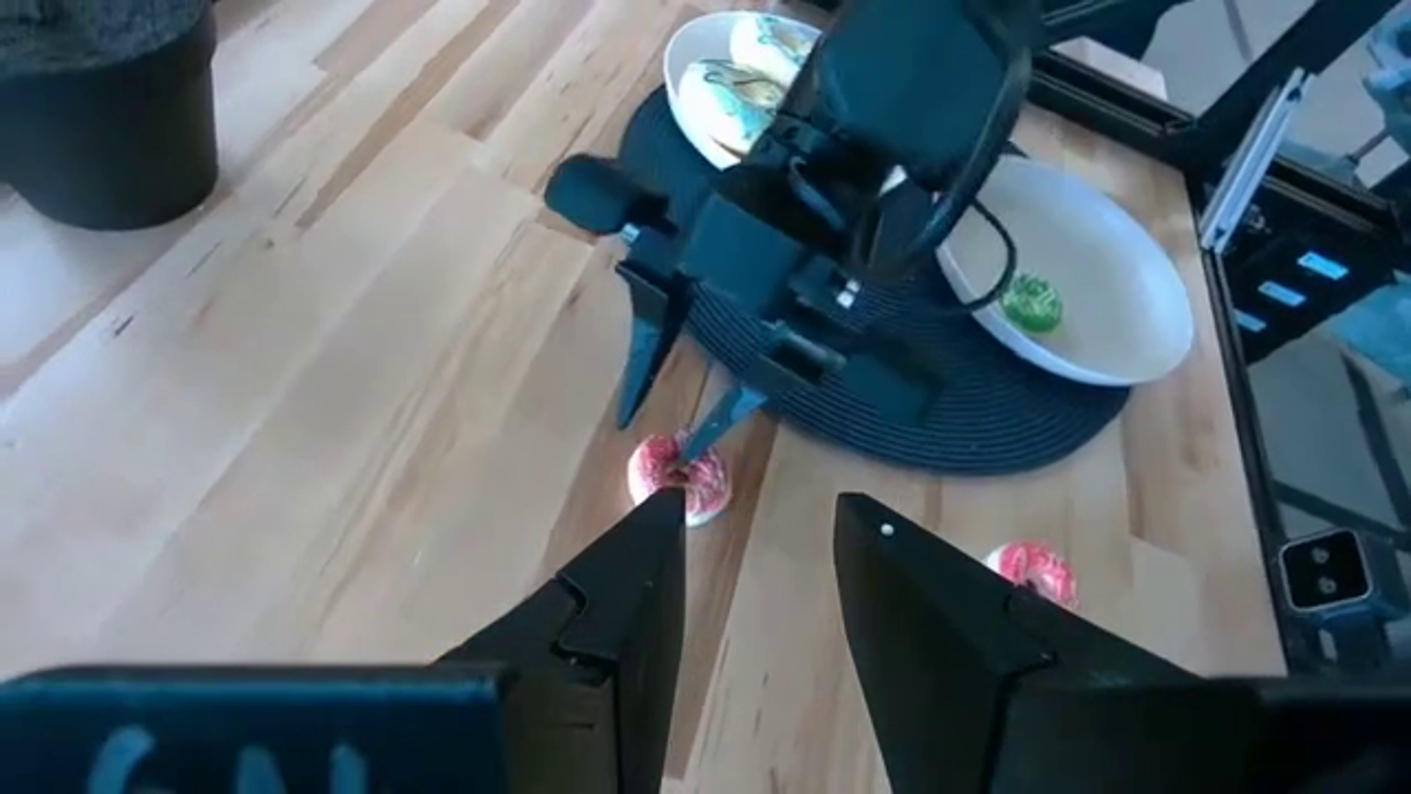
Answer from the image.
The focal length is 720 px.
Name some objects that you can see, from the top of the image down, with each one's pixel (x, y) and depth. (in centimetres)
- white plate: [704, 36], 52.7 cm
- black plant pot: [106, 117], 28.6 cm
- green donut: [1028, 301], 47.1 cm
- white plate: [1127, 316], 50.5 cm
- dark round placemat: [995, 411], 43.7 cm

